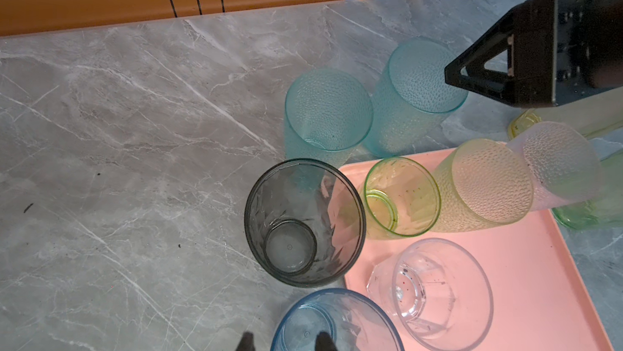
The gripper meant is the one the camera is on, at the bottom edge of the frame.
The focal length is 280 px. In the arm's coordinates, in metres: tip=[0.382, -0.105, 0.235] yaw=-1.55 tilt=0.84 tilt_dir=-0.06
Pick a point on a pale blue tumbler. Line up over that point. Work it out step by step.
Pale blue tumbler: pixel (328, 108)
Spot straight below the gripper: (276, 328)
Gap right in the picture: about 0.044 m
Gap up in the picture: about 0.163 m
Picture right, in the arm's axes = (cos(yaw), sin(yaw)) = (cos(-1.55), sin(-1.55)) = (0.021, -1.000)
Picture up, in the arm's axes = (-sin(yaw), cos(yaw)) = (1.000, 0.021)
Move = gap right * picture right + gap up * picture up = 0.044 * (0.021, -1.000) + 0.163 * (1.000, 0.021) = (0.164, -0.041) m
Target = tip + move = (0.382, -0.105) + (0.164, -0.041) = (0.546, -0.146) m
Length of the move = sqrt(0.164^2 + (-0.041)^2) = 0.169 m
Lined up already (within 0.02 m)? 0.169 >= 0.02, so no
